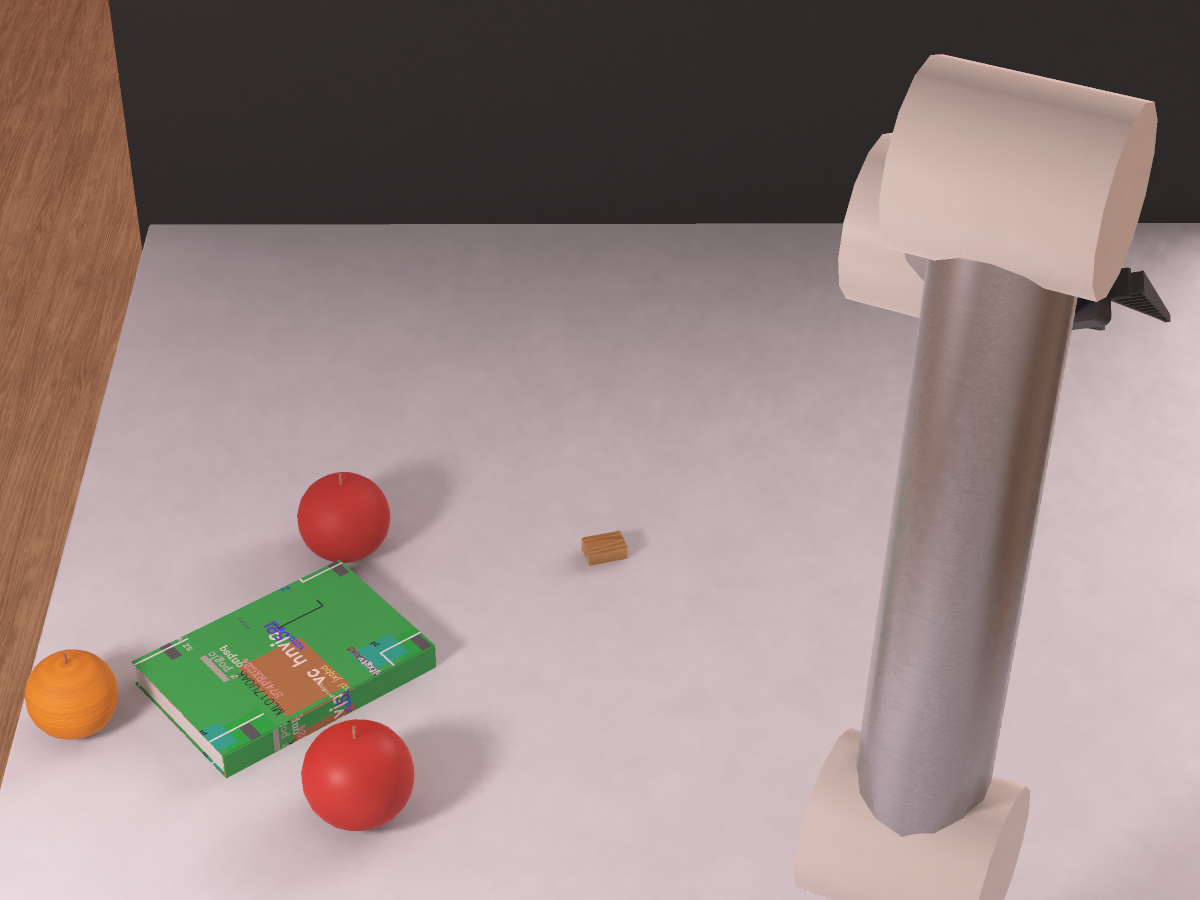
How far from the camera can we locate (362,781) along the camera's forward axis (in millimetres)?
1742

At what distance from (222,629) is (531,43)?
703 mm

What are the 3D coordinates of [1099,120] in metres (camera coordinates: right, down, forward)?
(0.257, -0.169, 1.247)

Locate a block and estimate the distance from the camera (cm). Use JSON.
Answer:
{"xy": [604, 548], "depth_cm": 202.4}

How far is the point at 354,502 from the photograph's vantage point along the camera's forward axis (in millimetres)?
1990

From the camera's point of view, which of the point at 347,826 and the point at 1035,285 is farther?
the point at 347,826

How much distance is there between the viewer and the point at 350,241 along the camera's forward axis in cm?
242.3

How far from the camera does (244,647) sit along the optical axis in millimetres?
1913

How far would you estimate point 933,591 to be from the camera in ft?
4.590

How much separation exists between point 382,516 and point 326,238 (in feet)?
1.668

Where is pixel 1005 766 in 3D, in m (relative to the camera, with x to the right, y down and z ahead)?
(0.308, 0.240, 1.843)

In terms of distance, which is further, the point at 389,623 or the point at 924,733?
the point at 389,623

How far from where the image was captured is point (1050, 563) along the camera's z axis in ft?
6.666

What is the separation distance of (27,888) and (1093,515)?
937mm

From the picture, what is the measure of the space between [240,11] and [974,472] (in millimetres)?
1178

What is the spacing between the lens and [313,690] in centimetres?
187.4

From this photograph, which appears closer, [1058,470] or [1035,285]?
[1035,285]

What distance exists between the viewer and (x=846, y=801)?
1.506m
